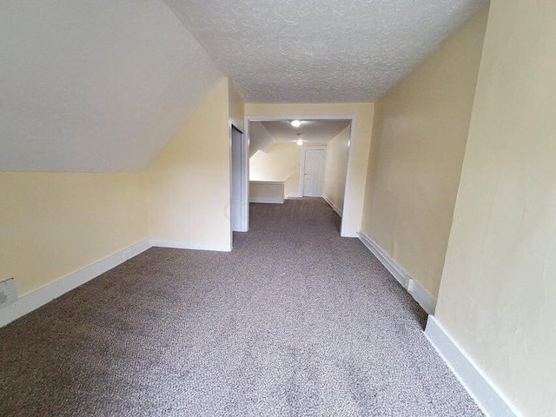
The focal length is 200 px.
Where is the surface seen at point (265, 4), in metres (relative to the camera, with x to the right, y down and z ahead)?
(-0.08, -1.30, 1.28)

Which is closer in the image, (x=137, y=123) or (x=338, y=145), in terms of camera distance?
(x=137, y=123)

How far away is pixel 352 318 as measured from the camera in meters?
1.50

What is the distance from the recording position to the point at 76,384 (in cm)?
98

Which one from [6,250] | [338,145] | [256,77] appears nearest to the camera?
[6,250]

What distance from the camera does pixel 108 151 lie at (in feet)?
6.25

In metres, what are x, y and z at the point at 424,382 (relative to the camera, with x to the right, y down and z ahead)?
(0.76, 0.91, 1.04)

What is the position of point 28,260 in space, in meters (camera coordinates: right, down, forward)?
(-1.87, 0.39, 1.50)

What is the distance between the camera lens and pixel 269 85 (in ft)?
8.32

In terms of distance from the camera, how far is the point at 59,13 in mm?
966

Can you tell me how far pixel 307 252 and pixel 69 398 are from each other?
7.54 feet

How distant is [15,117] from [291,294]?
2164 millimetres

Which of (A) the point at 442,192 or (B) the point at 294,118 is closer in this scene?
(A) the point at 442,192

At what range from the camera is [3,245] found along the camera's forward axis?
1.37 metres

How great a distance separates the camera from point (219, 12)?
53.6 inches

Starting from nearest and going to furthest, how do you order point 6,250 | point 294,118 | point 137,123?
point 6,250, point 137,123, point 294,118

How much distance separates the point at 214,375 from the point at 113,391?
1.51 feet

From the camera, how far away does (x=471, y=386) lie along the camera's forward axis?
100 centimetres

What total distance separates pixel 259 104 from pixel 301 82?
1050mm

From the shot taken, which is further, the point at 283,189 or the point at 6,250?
the point at 283,189

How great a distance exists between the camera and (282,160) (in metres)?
8.84

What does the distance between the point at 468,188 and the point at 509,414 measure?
1008mm

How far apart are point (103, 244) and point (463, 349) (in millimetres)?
3049
